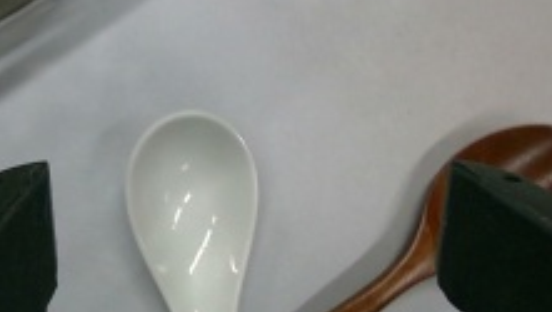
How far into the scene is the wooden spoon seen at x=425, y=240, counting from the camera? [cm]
19.4 centimeters
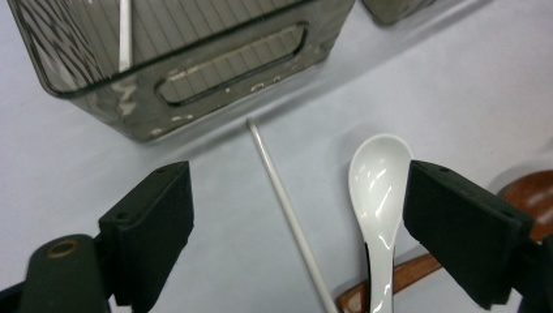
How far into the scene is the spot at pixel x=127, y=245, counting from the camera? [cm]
6.2 centimeters
